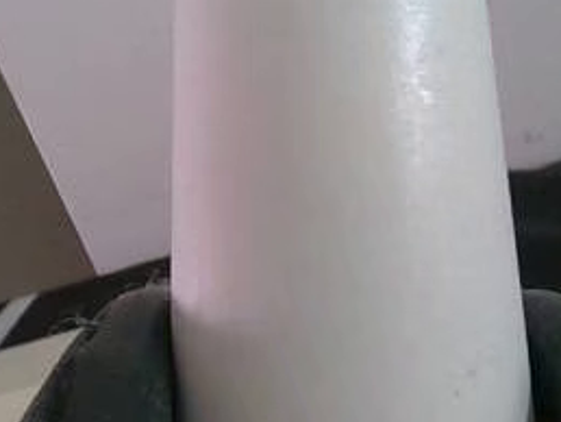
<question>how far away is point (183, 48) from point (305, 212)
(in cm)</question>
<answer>Roughly 2.2 cm.</answer>
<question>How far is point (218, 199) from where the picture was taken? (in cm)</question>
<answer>Roughly 7.8 cm.</answer>
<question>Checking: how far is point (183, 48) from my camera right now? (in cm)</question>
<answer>Roughly 8.5 cm.</answer>
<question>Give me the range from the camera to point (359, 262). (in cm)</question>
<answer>Roughly 7.2 cm.</answer>
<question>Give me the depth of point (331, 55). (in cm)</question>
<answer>Roughly 7.6 cm.</answer>
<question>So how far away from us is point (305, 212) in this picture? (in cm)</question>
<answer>Roughly 7.4 cm.</answer>
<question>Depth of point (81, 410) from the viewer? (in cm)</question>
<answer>Roughly 6.8 cm.</answer>
